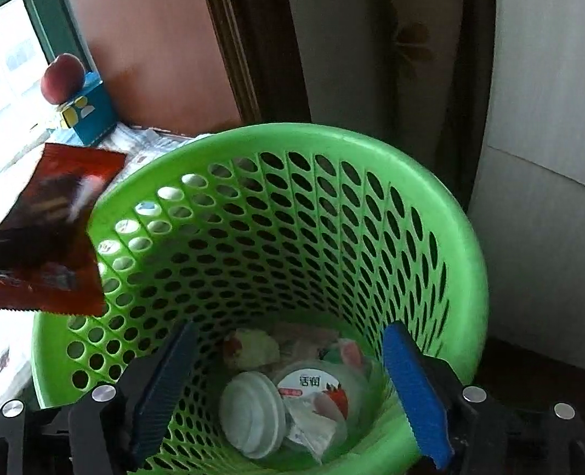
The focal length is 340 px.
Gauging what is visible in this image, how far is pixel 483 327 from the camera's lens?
123 mm

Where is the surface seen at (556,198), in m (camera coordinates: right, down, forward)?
(0.372, -0.055, 0.367)

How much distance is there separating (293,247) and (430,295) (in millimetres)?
172

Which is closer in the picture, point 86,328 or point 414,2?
point 86,328

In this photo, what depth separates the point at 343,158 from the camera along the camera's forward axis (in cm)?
24.5

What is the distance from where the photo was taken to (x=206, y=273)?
0.329 meters

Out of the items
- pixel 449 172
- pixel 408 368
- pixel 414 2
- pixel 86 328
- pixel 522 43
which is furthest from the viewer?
pixel 449 172

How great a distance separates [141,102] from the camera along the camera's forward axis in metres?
0.403

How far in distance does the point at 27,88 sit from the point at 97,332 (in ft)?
2.801

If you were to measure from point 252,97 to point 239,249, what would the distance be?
14.9cm

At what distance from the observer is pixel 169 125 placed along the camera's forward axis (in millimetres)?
402

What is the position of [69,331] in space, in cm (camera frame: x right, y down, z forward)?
(-14.5, 6.1, 18.0)

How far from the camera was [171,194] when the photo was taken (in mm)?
275

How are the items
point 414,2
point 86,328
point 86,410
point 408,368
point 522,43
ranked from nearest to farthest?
point 86,410 < point 408,368 < point 86,328 < point 522,43 < point 414,2

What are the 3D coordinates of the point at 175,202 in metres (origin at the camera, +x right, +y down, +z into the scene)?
(-0.100, -0.030, 0.277)

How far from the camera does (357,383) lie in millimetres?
301

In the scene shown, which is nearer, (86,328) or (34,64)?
(86,328)

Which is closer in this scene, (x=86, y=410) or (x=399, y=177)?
(x=86, y=410)

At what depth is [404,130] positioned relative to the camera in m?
0.574

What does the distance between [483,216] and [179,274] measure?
1.491 ft

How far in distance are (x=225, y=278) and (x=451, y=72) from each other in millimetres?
458

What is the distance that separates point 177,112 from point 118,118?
0.193 meters

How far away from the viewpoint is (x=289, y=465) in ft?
0.893
